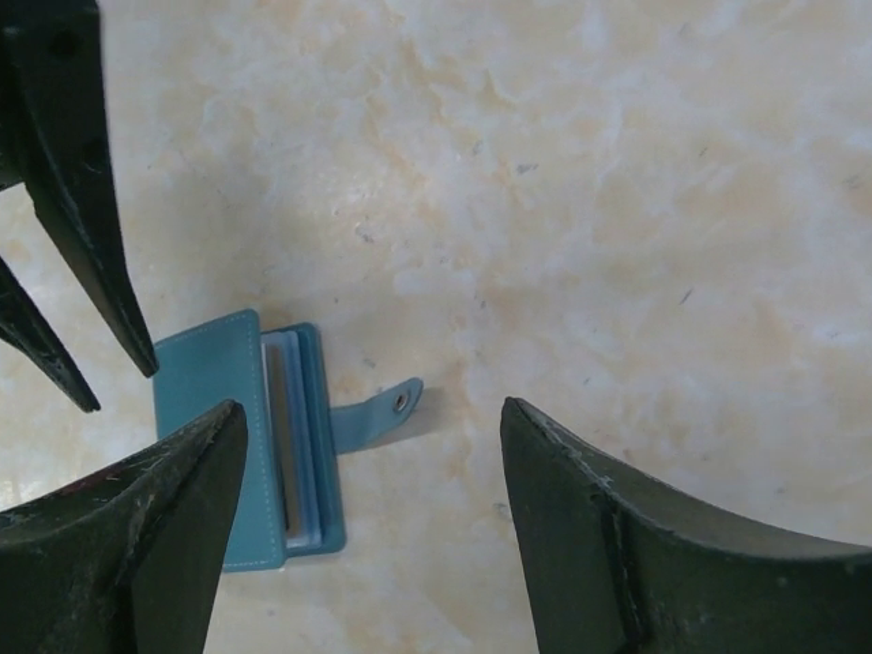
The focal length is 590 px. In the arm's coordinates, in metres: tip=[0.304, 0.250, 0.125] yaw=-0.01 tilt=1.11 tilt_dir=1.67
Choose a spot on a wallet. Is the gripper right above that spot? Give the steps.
Wallet: at (225, 361)
Where the gripper would land: (432, 435)
Offset right in the image ≈ -0.083 m
Offset up in the image ≈ 0.029 m
Image right, in the arm's axes = (cos(yaw), sin(yaw)) = (cos(-0.01), sin(-0.01)) = (1.000, -0.010)
Image up, in the arm's axes = (-sin(yaw), cos(yaw)) = (0.010, 1.000)
Move = offset right · image right + offset up · image up = -0.083 · (1.000, -0.010) + 0.029 · (0.010, 1.000) = (-0.083, 0.030) m
New position = tip + move = (0.304, 0.250) + (-0.083, 0.030) = (0.221, 0.280) m
Length of the move = √((-0.083)² + 0.030²) = 0.088 m
Lined up (within 0.02 m)? 0.088 ≥ 0.02, so no
